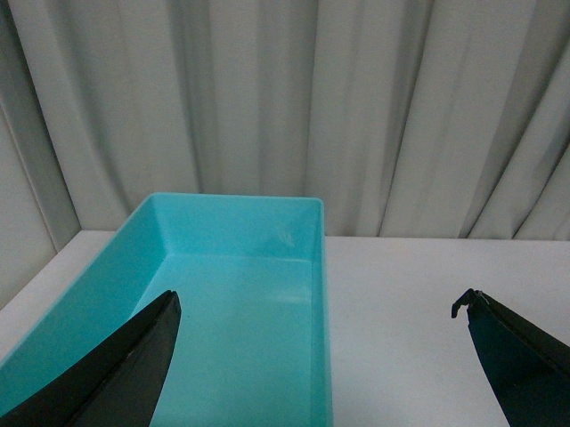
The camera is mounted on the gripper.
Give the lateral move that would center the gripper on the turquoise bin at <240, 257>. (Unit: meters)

Left 0.074 meters

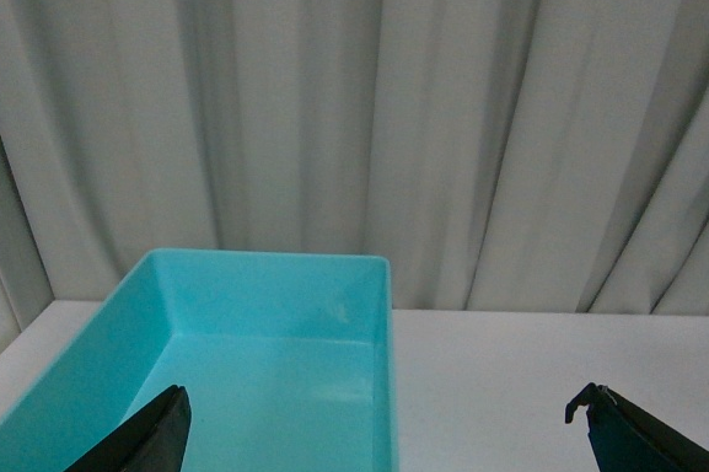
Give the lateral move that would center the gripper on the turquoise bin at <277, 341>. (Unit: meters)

Left 0.071 meters

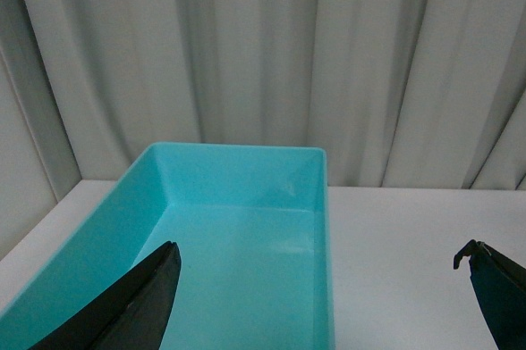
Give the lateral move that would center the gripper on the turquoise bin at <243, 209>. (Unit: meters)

Left 0.071 meters

